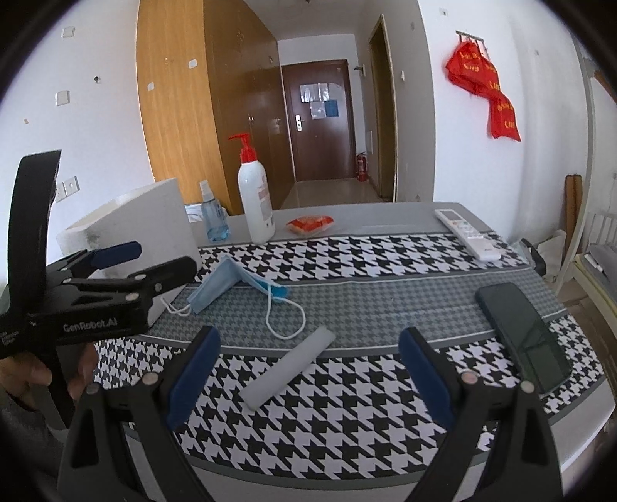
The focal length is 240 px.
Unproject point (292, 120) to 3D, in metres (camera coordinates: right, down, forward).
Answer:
(-0.254, -2.260, 3.265)

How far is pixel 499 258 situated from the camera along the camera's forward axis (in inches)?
11.20

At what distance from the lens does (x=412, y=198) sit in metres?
1.625

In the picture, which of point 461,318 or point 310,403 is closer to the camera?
point 310,403

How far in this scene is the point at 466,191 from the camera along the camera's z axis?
3.811 ft

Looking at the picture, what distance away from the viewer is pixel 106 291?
0.094 m

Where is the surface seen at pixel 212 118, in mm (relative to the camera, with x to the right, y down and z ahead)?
(-591, -882, 1162)

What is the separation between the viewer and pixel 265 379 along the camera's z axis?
18.8 cm

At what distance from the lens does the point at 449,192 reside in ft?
3.883

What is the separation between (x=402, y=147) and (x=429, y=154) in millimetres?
565

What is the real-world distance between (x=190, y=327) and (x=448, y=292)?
1.085 ft

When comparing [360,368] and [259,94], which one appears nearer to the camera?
[360,368]

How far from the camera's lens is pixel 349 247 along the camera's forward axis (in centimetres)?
38.1

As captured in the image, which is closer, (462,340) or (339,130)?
(462,340)

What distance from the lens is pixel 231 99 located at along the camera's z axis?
1.364m

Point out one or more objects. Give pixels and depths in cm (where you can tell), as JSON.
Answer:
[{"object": "white foam stick", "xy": [289, 366], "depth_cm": 19.8}, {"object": "phone", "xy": [524, 331]}]

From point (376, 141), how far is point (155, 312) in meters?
2.940

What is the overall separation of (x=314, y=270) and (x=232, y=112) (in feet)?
5.397
